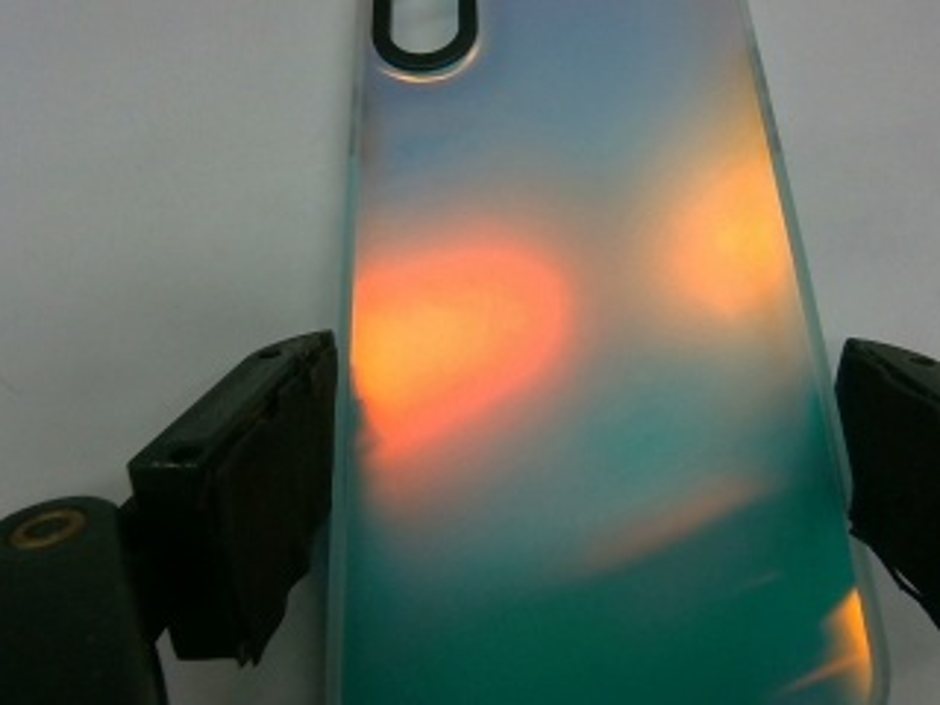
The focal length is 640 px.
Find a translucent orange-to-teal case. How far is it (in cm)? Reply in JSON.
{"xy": [591, 553], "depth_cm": 8.0}
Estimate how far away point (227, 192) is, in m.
0.11
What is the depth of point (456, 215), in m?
0.09
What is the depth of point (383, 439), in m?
0.08
